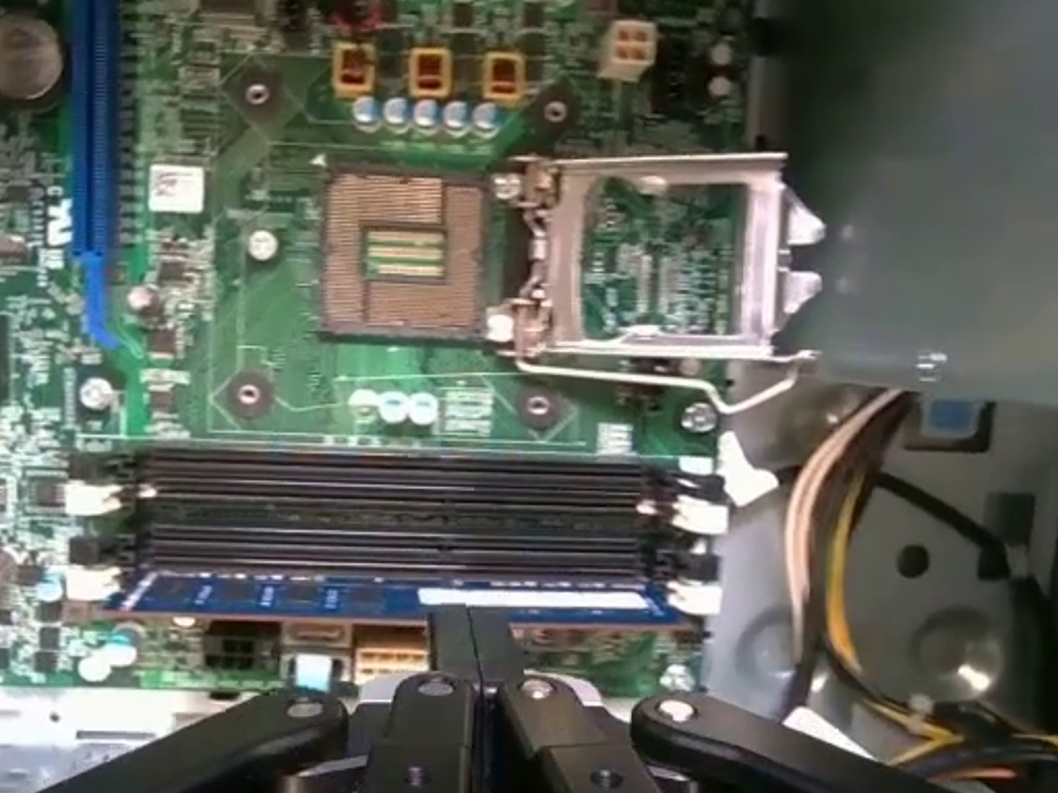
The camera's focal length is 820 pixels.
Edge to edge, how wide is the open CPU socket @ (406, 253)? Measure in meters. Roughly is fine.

approximately 0.04 meters

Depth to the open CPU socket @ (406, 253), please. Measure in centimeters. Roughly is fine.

approximately 21 centimeters

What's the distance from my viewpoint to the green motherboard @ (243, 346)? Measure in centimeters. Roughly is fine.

approximately 21 centimeters

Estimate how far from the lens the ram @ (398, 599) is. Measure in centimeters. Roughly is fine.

approximately 20 centimeters

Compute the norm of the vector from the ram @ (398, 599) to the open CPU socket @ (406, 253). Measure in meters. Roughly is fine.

approximately 0.09 meters

